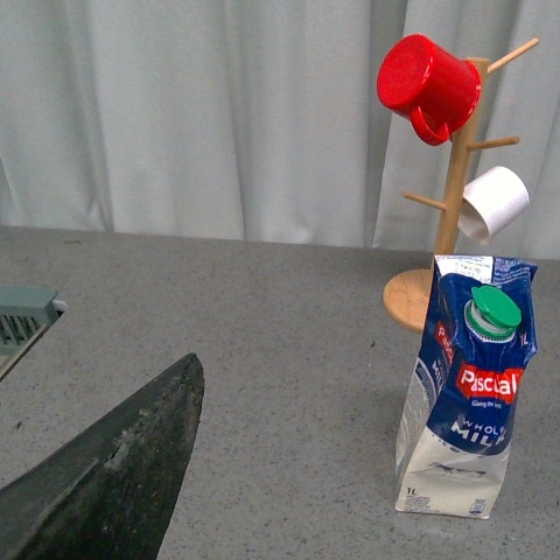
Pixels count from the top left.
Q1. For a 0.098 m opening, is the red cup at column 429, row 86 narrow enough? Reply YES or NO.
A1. YES.

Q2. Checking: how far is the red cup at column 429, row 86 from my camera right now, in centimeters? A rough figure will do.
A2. It's about 39 cm away.

